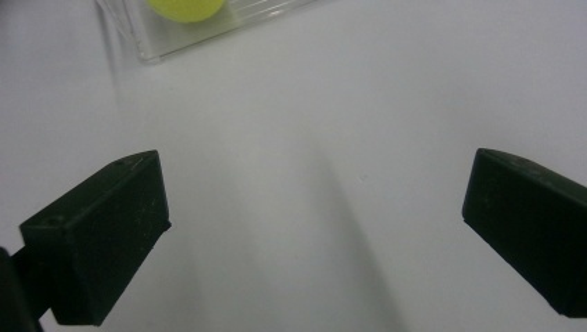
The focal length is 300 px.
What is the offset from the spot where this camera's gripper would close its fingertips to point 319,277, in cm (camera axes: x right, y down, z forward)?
(0.6, 5.6, 5.5)

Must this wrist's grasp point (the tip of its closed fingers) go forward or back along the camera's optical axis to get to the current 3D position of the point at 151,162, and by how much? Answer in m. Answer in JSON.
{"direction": "back", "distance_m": 0.032}

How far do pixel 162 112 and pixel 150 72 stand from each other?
0.039 m

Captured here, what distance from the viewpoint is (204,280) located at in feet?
0.557

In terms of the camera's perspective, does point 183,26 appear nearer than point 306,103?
No

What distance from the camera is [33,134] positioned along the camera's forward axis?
0.210 meters

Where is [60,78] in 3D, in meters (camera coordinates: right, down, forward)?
(-0.178, -0.067, 0.229)

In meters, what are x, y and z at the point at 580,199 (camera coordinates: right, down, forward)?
(0.058, 0.007, 0.060)

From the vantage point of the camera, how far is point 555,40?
218 mm

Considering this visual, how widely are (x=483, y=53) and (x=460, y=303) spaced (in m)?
0.174

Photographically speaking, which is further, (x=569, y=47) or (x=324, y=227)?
(x=569, y=47)

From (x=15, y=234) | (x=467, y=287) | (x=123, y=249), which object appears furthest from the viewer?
(x=15, y=234)

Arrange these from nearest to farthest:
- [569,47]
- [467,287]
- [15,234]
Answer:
[467,287] → [15,234] → [569,47]

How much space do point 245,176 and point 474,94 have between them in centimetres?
16.4

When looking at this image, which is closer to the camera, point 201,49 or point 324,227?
point 324,227

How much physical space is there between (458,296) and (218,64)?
217 millimetres

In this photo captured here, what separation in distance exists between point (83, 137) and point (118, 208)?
0.588 ft

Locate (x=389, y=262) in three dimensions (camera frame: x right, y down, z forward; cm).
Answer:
(5.4, 5.4, 16.8)

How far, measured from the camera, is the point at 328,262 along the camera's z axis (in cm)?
17.0

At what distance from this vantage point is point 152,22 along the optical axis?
0.803 feet

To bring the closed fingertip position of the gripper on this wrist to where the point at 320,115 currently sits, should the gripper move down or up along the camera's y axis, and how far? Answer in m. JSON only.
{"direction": "up", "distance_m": 0.041}

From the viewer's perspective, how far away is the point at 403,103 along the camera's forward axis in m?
0.206

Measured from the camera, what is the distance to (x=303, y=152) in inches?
7.72

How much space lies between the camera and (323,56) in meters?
0.225

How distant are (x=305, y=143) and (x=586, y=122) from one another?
18.1 cm

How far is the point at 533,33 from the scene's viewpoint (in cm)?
22.2

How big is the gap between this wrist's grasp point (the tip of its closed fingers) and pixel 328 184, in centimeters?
7.6
